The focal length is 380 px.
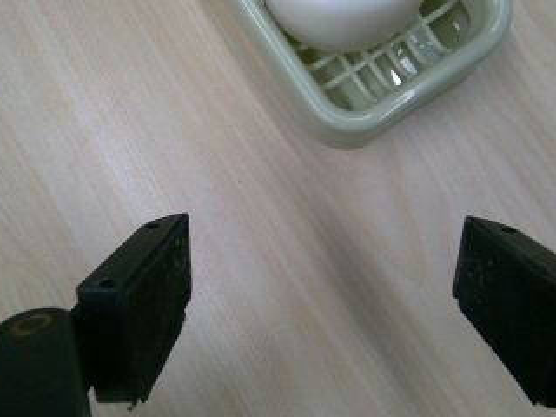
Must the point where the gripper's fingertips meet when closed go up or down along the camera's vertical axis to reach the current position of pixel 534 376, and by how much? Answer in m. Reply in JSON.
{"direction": "down", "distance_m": 0.025}

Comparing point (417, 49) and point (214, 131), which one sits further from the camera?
point (214, 131)

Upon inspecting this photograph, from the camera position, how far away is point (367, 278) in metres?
0.173

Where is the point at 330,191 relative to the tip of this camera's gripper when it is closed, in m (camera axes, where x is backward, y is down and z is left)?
(-0.061, -0.014, -0.013)

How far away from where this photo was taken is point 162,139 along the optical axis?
18.0 cm

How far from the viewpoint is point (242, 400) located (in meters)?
0.180

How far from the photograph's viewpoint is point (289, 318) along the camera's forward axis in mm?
177

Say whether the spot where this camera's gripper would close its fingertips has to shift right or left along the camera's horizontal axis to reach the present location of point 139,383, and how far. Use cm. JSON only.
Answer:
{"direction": "left", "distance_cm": 3.7}

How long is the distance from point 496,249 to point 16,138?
208 millimetres

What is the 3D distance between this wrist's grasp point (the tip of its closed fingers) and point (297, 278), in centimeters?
6.9

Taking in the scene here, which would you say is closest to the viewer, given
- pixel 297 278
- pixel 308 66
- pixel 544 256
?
pixel 544 256

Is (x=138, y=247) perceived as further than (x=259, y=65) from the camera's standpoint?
No

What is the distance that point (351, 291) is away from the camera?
0.572 ft

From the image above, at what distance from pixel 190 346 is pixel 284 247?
6.6cm

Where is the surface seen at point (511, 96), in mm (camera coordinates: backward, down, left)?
(-166, -50, -105)

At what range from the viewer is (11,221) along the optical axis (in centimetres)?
18.6

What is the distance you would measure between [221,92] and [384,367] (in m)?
0.149

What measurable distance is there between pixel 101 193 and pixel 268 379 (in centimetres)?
11.9

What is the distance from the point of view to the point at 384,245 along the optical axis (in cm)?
17.2

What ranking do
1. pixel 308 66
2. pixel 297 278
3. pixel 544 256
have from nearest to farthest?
pixel 544 256, pixel 308 66, pixel 297 278

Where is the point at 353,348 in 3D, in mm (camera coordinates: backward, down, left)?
(-175, 65, -35)

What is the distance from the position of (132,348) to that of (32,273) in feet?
0.499

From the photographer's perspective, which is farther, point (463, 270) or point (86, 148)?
point (86, 148)

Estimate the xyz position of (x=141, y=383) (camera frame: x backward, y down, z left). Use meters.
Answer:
(-0.072, 0.033, 0.026)

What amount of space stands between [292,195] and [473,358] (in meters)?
0.112

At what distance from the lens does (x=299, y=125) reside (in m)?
0.174

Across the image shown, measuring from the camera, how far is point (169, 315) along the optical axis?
0.083m
